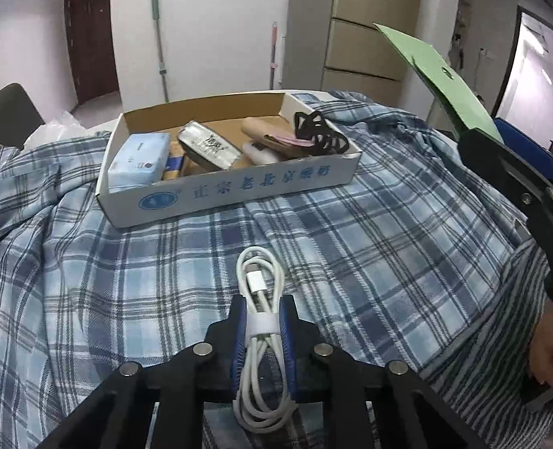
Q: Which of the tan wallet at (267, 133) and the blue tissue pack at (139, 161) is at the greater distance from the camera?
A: tan wallet
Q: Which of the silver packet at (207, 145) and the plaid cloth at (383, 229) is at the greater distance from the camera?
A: plaid cloth
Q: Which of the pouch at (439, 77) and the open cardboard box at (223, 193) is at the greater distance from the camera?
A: open cardboard box
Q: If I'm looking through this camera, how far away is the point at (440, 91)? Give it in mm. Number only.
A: 83
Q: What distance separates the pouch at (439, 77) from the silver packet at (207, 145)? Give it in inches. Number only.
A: 6.3
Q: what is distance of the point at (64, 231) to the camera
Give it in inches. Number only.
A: 6.6
